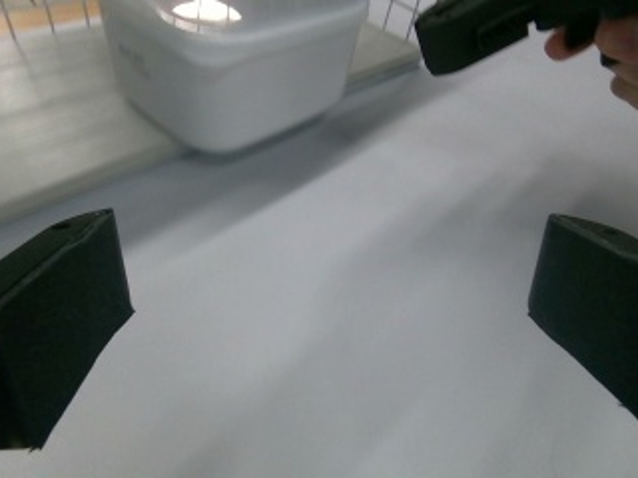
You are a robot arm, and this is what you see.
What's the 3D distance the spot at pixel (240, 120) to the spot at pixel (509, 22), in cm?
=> 12.7cm.
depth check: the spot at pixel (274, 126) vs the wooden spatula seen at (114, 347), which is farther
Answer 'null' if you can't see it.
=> null
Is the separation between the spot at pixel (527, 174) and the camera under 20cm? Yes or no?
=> No.
